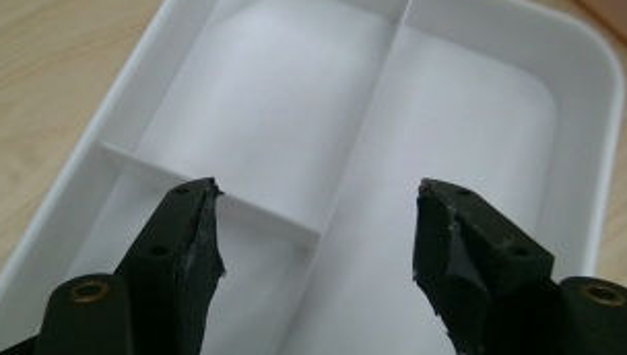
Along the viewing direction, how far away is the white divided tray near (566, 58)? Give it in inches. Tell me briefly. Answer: The depth of the white divided tray near (566, 58) is 7.3 inches.
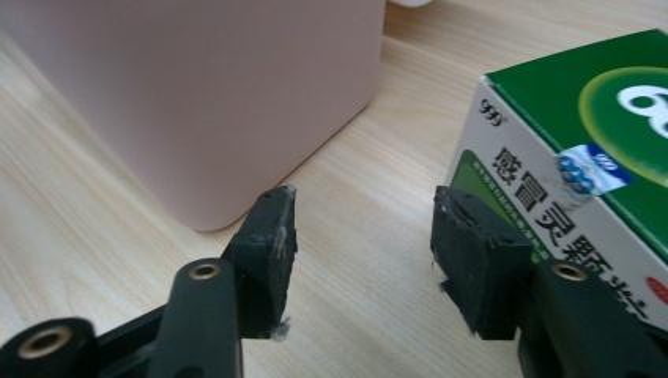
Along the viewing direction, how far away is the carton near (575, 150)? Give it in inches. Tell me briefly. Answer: The depth of the carton near (575, 150) is 3.7 inches.
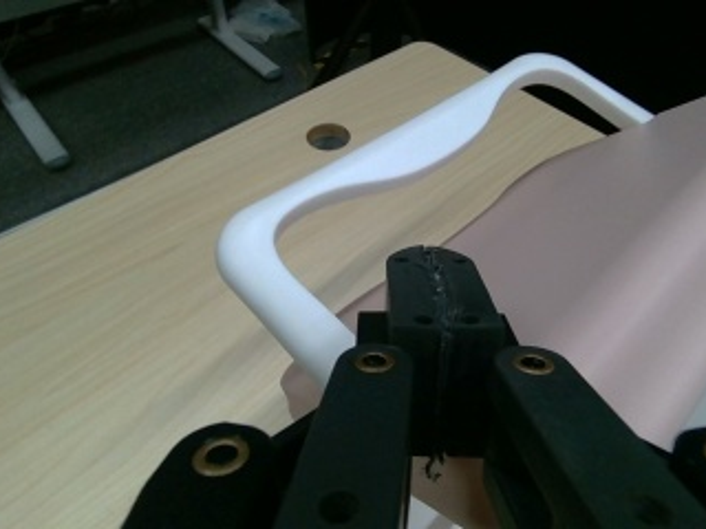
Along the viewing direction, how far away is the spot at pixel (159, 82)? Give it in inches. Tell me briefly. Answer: The depth of the spot at pixel (159, 82) is 67.4 inches.
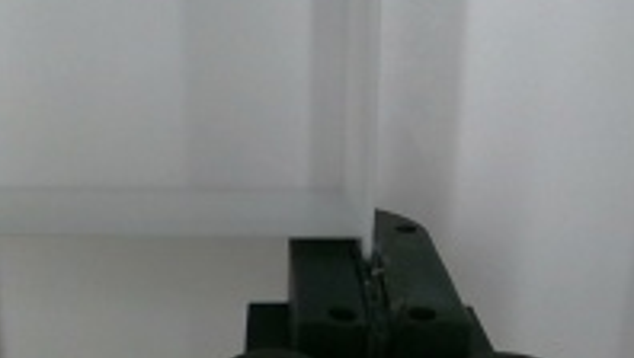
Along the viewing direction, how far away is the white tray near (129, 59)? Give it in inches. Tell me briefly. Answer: The depth of the white tray near (129, 59) is 6.7 inches.
